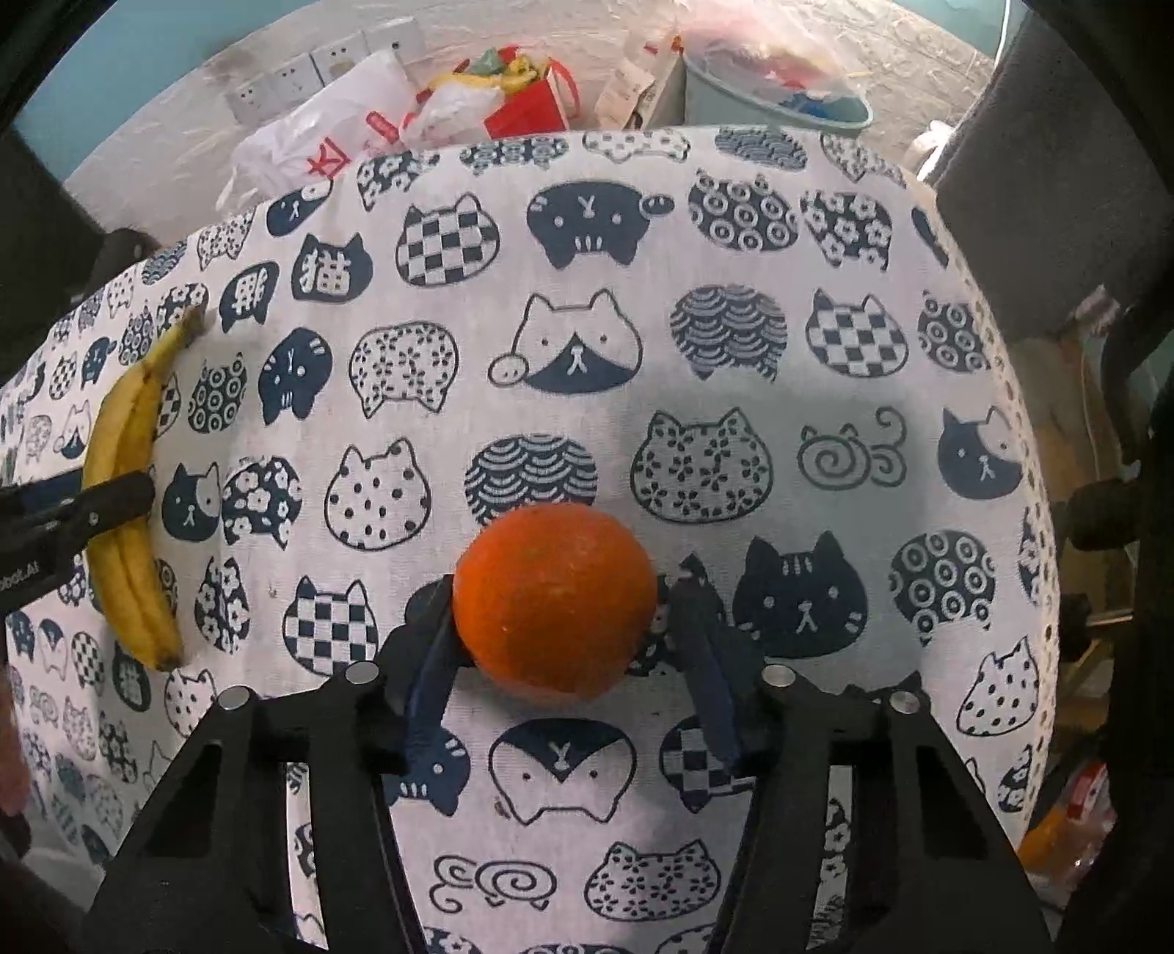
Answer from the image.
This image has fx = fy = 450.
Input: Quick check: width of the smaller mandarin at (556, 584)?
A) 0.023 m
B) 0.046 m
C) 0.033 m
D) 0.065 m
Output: B
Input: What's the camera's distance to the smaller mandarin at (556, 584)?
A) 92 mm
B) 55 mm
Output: A
